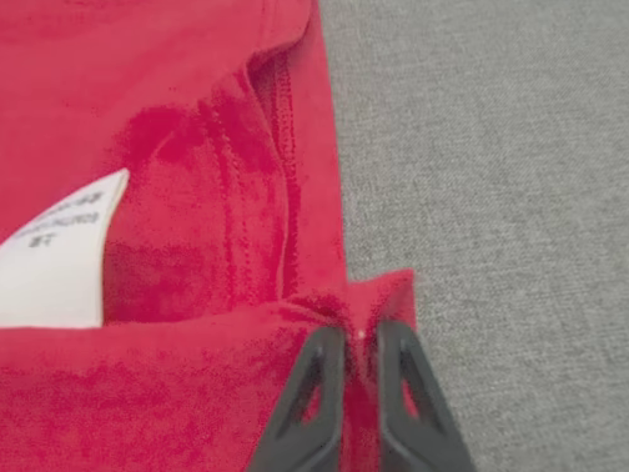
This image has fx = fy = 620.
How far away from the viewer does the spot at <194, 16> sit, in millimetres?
203 mm
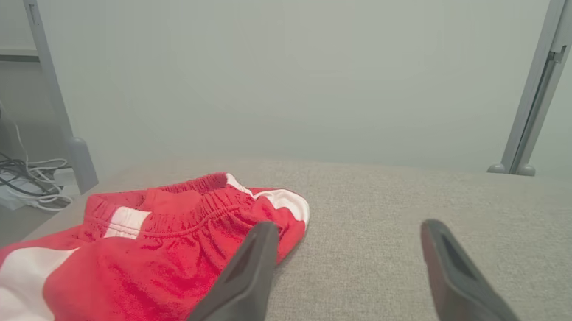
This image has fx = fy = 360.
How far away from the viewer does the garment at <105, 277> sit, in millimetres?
221 mm
